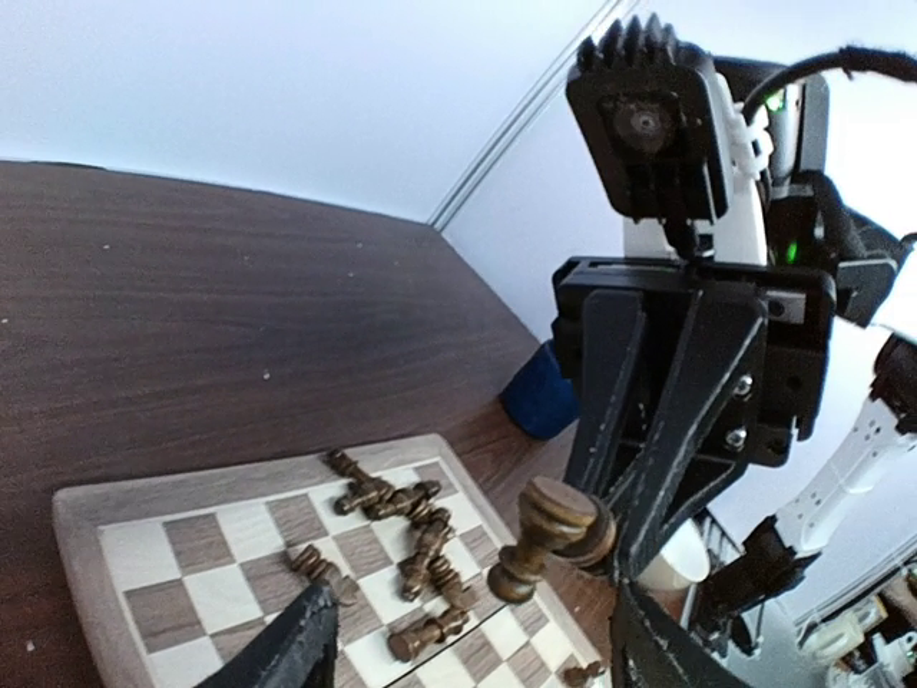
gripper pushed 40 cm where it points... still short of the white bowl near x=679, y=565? No
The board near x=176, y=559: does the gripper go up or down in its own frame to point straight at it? down
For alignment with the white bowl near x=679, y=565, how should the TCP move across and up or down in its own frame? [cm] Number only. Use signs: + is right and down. +19.6, +26.1
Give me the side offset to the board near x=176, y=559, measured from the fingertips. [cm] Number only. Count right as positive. -14.0
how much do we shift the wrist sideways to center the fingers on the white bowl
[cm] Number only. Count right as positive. +19.6
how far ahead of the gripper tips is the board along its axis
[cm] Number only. 6.4
